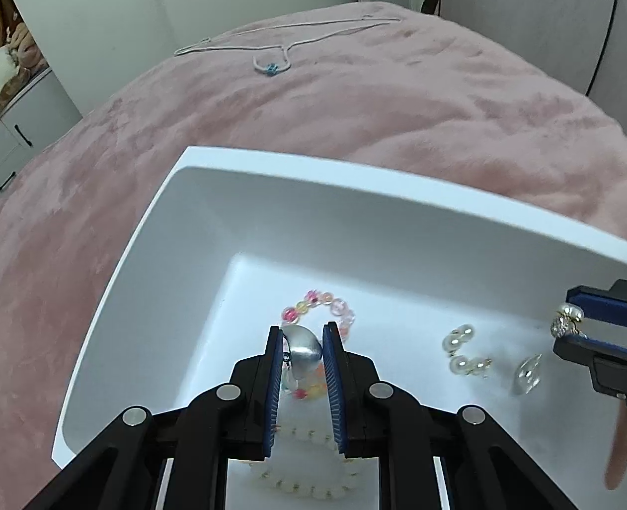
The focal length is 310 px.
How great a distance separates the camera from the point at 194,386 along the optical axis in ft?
0.614

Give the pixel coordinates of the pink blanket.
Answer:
(345, 114)

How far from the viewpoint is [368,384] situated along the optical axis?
86mm

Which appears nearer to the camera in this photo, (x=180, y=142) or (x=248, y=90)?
(x=180, y=142)

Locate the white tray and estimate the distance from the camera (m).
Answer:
[345, 193], 0.133 m

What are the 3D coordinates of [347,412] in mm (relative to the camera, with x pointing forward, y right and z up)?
(74, 9, -42)

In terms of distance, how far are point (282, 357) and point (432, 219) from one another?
87mm

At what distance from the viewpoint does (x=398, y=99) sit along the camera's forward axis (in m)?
0.283

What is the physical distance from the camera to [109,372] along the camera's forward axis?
0.387 ft

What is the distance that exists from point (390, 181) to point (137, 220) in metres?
0.230

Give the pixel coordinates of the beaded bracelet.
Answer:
(326,299)

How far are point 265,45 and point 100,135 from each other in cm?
27.6

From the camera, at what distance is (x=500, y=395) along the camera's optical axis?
0.162 metres

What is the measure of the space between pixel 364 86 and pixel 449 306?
0.244 metres

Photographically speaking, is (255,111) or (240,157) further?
(255,111)

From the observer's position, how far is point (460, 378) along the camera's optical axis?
0.172 meters

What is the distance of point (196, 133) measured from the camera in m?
0.285

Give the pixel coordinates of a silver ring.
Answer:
(302, 353)

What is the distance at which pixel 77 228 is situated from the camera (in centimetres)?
25.1

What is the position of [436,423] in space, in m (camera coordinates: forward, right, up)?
(0.070, 0.034, -0.046)

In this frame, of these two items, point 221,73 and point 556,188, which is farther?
point 221,73
